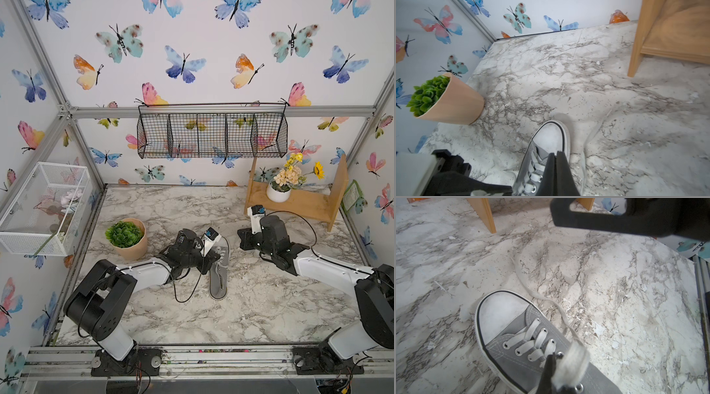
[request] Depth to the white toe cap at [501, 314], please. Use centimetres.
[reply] 13.9
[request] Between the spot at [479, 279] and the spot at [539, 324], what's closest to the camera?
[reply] spot at [539, 324]
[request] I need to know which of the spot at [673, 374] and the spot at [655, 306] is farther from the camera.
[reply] spot at [655, 306]
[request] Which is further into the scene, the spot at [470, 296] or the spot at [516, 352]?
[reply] spot at [470, 296]
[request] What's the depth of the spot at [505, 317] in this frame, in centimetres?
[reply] 13.8
